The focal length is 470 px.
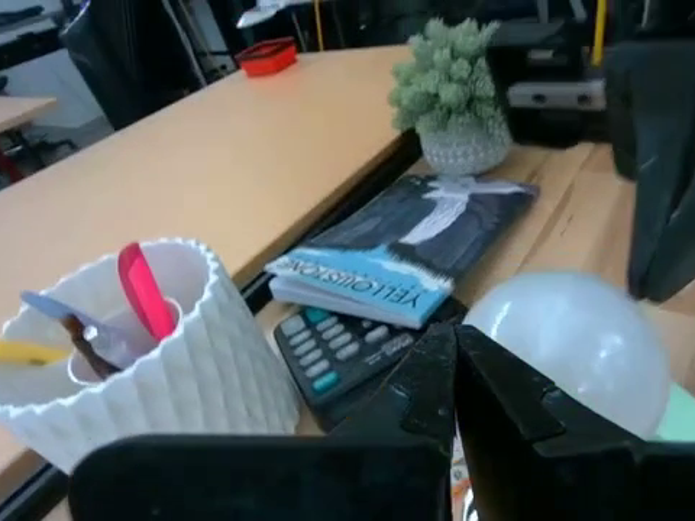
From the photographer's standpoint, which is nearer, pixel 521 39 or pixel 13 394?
pixel 521 39

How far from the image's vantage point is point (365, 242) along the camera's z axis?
1.310 ft

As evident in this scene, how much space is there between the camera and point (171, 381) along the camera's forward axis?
0.697 feet

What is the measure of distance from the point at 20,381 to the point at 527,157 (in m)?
0.455

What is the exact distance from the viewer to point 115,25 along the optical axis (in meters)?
1.484

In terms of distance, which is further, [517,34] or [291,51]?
[291,51]

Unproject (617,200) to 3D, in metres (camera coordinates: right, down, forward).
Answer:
(0.233, -0.052, 0.381)

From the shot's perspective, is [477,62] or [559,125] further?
[477,62]

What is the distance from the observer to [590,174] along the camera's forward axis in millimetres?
424

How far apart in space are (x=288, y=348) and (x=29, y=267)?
0.456 meters

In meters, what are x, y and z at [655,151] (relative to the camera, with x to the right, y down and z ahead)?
(0.095, -0.034, 0.136)

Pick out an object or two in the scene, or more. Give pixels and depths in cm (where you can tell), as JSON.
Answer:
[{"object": "calculator", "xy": [330, 352], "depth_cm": 31.3}, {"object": "white globe", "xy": [575, 348]}, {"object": "book", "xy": [407, 248], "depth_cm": 37.5}, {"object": "small potted plant", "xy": [453, 89], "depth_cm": 39.8}]

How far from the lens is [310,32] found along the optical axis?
7.445ft

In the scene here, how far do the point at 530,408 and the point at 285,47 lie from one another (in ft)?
3.999

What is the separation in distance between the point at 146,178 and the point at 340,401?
24.15 inches

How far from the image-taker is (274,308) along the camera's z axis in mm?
404

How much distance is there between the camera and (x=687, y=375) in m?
0.244

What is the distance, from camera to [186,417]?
0.224 metres
